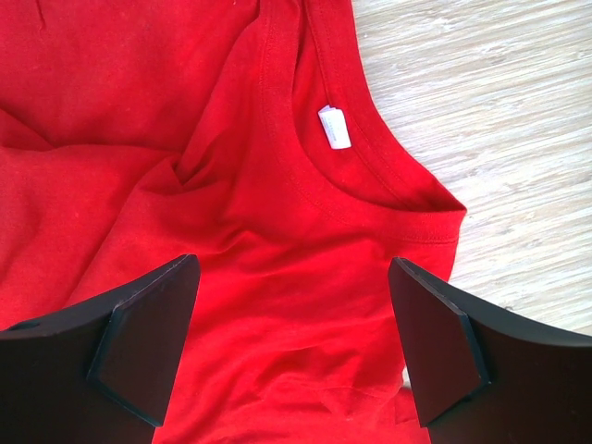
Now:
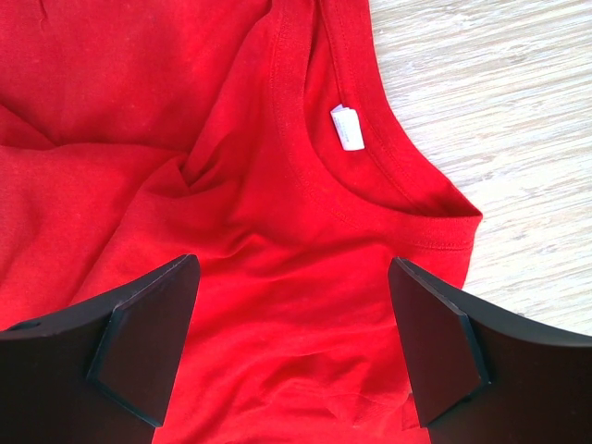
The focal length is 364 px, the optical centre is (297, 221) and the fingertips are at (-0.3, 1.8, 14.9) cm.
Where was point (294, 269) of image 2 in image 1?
[287, 265]
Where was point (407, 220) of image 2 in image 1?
[394, 216]
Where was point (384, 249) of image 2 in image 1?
[373, 244]
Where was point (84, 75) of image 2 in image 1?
[81, 80]
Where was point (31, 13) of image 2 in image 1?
[30, 22]
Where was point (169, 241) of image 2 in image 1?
[164, 238]
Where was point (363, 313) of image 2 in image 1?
[354, 306]
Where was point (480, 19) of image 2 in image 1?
[460, 23]
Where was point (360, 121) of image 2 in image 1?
[346, 121]
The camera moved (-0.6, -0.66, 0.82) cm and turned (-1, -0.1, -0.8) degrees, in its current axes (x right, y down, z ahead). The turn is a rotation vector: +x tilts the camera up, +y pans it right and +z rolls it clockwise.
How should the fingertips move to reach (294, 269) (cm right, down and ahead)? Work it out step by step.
In image 1: (287, 265)
Lens distortion: small
Corrected for the turn = (287, 265) rotated by (1, 0.1, 0.8) degrees = (287, 258)
Disparity in y = 258 − 269 = -11 px
Pixels from centre = 258 − 221 = 37 px
Depth = (focal length × move down − pixels from centre × move ahead) ÷ disparity = (364 × (-0.66) − 37 × 0.82) ÷ (-11) = (-240.24 − 30.34) ÷ (-11) = -270.58 ÷ (-11) = 24.6 cm
Right of the camera = (x − centre x) × depth ÷ focal length = (294 − 297) × 24.6 ÷ 364 = -0.2 cm
Down from the camera = (y − centre y) × depth ÷ focal length = (269 − 221) × 24.6 ÷ 364 = 3.2 cm
From the fingertips = (right, down, depth) − fingertips = (-0.2, 3.2, 24.6) − (-0.3, 1.8, 14.9) = (0.1, 1.4, 9.7) cm
Is that point where the fingertips would close? no
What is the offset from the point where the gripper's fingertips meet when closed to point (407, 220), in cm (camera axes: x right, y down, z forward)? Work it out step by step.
In image 1: (394, 216)
Lens distortion: small
Corrected for the turn = (394, 216) rotated by (1, 0.1, 0.8) degrees = (395, 211)
Disparity in x = 395 − 407 = -12 px
Pixels from centre = 395 − 297 = 98 px
Depth = (focal length × move right − pixels from centre × move ahead) ÷ disparity = (364 × (-0.6) − 98 × 0.82) ÷ (-12) = (-218.4 − 80.36) ÷ (-12) = -298.76 ÷ (-12) = 24.9 cm
Right of the camera = (x − centre x) × depth ÷ focal length = (407 − 297) × 24.9 ÷ 364 = 7.5 cm
Down from the camera = (y − centre y) × depth ÷ focal length = (220 − 221) × 24.9 ÷ 364 = -0.1 cm
From the fingertips = (right, down, depth) − fingertips = (7.5, -0.1, 24.9) − (-0.3, 1.8, 14.9) = (7.8, -1.9, 10.0) cm
Is that point where the fingertips would close? no
